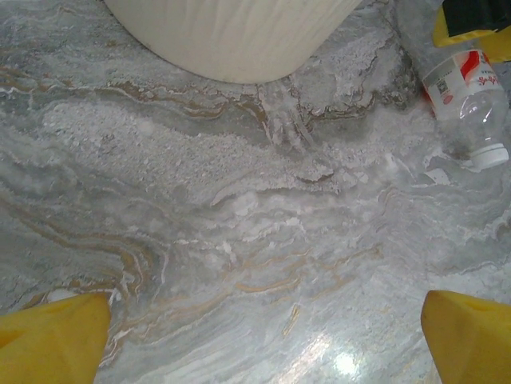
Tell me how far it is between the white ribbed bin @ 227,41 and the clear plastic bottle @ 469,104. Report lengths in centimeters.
27.2 centimetres.
